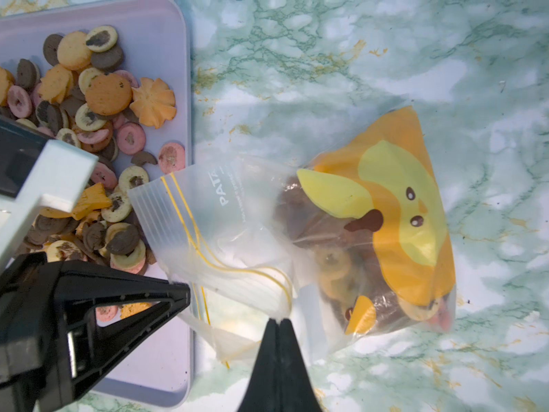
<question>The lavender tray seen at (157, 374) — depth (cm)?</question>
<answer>24.6 cm</answer>
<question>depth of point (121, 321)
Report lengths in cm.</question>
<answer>16.5 cm</answer>
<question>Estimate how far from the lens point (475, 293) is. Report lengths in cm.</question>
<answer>19.1 cm</answer>
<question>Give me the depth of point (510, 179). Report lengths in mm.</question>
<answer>182 mm</answer>
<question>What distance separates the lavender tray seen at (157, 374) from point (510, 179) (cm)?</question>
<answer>36.7 cm</answer>
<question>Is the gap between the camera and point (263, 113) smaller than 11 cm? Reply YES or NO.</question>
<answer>NO</answer>
